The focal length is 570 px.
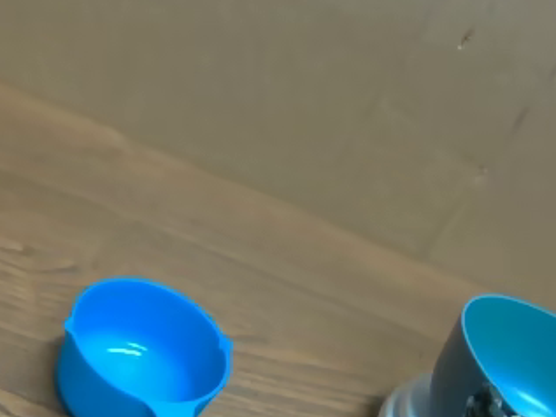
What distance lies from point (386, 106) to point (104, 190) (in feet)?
0.999

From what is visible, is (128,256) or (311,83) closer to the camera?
(128,256)

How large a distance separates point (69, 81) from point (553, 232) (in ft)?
1.839

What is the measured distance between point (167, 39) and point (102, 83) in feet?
0.268

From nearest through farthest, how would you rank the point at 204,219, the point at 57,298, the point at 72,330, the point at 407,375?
the point at 72,330, the point at 57,298, the point at 407,375, the point at 204,219

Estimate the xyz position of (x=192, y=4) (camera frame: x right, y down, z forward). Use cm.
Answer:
(-8.5, -19.8, 55.1)

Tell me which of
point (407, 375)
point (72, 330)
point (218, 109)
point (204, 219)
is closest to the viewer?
point (72, 330)

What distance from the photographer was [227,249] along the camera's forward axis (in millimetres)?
492

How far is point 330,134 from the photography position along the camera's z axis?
619mm

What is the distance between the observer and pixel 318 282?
0.522 meters

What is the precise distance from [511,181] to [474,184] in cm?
3.9

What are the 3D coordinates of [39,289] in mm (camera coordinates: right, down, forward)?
(-150, 51, 340)

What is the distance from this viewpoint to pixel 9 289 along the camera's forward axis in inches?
12.87

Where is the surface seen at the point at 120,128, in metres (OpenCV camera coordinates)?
(-0.170, -0.085, 0.595)

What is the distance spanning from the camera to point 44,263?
1.191 ft

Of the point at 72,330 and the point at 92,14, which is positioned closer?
the point at 72,330

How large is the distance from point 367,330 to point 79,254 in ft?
0.816

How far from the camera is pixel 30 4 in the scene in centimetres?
53.5

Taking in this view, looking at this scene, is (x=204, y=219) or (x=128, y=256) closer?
(x=128, y=256)

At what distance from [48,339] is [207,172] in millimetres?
324

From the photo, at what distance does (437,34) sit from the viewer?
1.919ft

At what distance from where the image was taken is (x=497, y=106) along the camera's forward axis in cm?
62.2

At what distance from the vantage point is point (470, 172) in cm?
65.2
